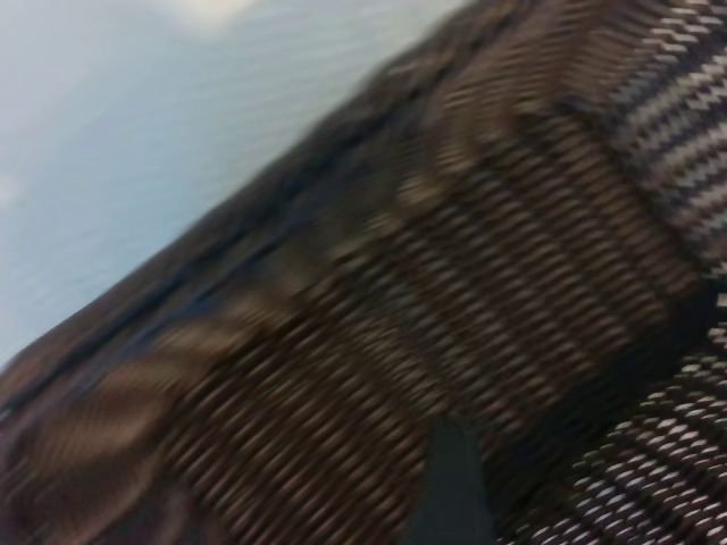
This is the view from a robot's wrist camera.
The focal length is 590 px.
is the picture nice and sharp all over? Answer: no, it's pretty blurry, especially toward the upper left.
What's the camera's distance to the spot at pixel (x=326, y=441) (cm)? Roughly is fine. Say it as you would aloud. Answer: Twenty-eight centimetres
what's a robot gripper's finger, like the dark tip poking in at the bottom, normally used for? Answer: it's used for grasping and holding things.
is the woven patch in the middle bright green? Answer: no, it's brown
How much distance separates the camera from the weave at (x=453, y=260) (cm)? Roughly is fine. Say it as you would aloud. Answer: Twenty-eight centimetres
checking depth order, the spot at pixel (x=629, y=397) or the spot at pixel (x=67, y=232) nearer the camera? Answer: The spot at pixel (x=67, y=232)
